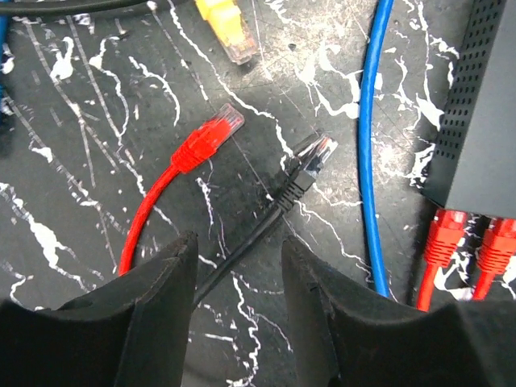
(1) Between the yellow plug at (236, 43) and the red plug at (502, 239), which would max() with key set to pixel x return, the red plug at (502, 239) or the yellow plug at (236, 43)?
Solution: the red plug
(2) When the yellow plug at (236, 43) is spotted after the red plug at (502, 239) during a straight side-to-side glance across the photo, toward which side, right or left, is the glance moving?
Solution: left
